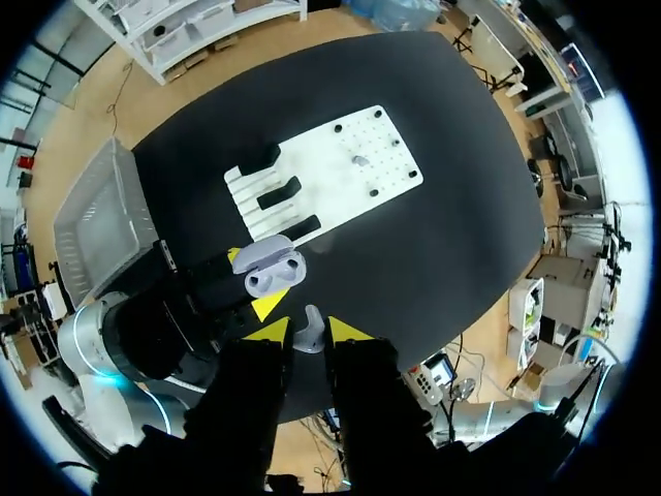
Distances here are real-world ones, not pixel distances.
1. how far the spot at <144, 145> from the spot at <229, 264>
38.8 centimeters.
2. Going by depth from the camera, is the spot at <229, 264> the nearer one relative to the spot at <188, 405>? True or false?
True.
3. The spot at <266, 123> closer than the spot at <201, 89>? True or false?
True.
